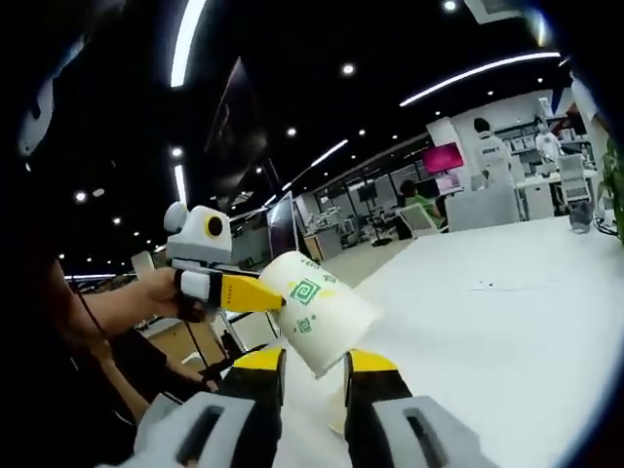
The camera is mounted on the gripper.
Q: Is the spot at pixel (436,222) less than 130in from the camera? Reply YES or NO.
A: YES.
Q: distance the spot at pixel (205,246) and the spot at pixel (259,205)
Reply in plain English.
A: The distance is about 222.2in.
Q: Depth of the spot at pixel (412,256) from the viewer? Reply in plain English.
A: 33.8in from the camera.
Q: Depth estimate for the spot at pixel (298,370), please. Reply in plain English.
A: Roughly 16.3in.
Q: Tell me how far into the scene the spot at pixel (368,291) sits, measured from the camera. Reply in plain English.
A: Roughly 27.8in.
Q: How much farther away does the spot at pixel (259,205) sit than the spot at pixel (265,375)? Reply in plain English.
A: My estimate is 215.0in.
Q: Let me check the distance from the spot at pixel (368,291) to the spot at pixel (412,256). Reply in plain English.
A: Around 12.6in, point to point.
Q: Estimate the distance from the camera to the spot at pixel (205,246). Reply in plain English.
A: 8.3in.
